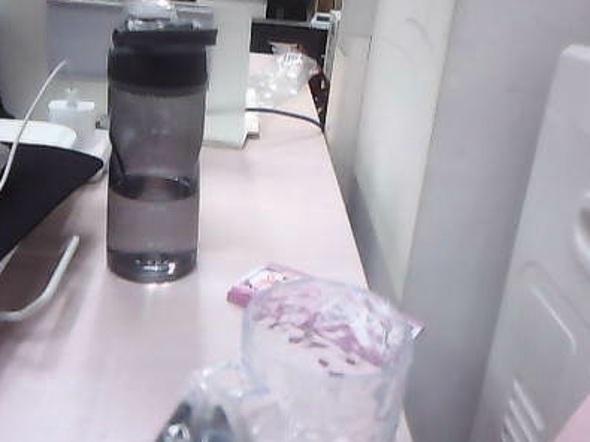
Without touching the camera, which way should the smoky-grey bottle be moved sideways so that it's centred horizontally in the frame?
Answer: Right.
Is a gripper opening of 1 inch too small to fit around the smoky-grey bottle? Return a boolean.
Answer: True
